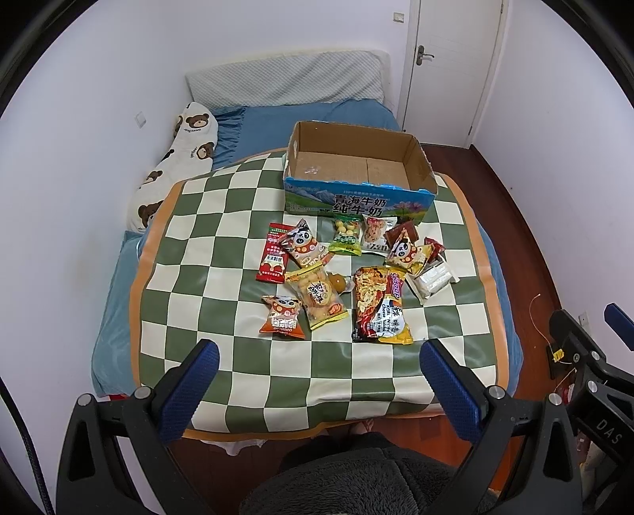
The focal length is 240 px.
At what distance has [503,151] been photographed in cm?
143.5

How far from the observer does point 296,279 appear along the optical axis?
47.9 cm

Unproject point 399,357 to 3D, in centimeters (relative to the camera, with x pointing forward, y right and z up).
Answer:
(41.7, 16.3, -17.7)

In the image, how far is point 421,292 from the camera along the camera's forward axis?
0.48 meters

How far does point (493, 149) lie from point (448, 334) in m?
2.12

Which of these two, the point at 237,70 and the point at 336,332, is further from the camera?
the point at 237,70

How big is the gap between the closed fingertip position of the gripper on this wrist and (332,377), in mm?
335

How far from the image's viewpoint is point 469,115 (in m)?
1.53

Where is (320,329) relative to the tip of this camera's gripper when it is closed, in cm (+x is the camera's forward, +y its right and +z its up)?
(32.8, 1.3, -9.3)

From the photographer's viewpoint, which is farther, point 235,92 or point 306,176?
point 235,92

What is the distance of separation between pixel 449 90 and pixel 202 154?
194.6 cm

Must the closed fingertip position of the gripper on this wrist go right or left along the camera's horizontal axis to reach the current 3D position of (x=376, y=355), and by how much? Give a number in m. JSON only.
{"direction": "right", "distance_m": 0.118}

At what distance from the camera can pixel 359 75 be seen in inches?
52.47

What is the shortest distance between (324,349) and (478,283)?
0.38m

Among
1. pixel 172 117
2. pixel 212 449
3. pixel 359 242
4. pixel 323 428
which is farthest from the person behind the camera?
pixel 172 117

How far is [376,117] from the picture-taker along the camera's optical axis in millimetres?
1374

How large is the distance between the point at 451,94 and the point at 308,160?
5.779ft

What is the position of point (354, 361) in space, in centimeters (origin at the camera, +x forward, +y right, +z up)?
(42.5, 7.7, -18.2)

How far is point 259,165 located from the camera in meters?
0.64

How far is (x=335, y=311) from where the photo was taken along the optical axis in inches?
18.56

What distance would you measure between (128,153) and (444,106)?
2.31 metres

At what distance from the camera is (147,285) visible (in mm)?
469

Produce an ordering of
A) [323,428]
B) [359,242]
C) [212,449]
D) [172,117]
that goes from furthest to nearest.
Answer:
1. [172,117]
2. [212,449]
3. [359,242]
4. [323,428]

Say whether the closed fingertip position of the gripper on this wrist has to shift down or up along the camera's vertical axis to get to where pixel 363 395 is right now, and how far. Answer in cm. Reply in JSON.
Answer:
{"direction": "down", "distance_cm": 19.9}

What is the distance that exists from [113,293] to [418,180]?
1.23 meters

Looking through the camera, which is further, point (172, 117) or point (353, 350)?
point (172, 117)

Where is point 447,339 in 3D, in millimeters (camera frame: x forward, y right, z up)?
(419, 269, -153)
